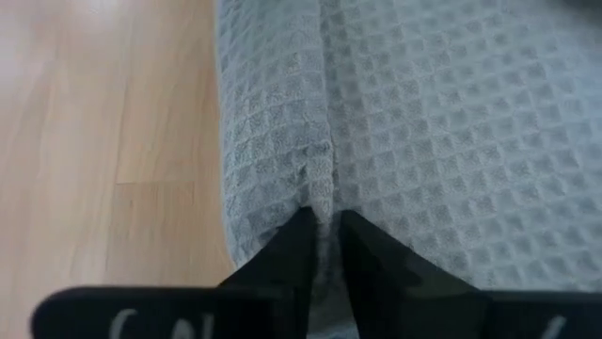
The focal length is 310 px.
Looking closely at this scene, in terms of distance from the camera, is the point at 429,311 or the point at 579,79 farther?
the point at 579,79

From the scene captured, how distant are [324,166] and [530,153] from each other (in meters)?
0.072

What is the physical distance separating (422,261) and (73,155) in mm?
165

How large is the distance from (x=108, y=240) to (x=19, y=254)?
5.2 centimetres

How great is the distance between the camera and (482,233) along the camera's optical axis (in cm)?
10.1

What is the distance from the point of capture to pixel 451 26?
0.119 metres

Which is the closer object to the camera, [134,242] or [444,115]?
[444,115]

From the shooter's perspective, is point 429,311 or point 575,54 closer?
point 429,311

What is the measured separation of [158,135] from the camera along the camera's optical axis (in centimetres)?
14.0

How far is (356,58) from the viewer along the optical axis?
12.2cm

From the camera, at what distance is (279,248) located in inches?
2.76

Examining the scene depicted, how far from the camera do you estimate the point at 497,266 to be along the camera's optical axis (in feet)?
0.326

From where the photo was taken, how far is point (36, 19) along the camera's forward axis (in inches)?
6.75

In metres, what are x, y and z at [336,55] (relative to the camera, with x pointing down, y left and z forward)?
(-0.047, -0.015, 0.124)

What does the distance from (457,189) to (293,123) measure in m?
0.061

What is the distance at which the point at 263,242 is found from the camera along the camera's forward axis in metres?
0.101

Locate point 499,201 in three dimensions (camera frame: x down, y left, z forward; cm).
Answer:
(1.1, -6.8, 10.2)

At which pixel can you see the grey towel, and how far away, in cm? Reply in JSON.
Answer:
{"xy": [318, 192], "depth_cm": 10.1}
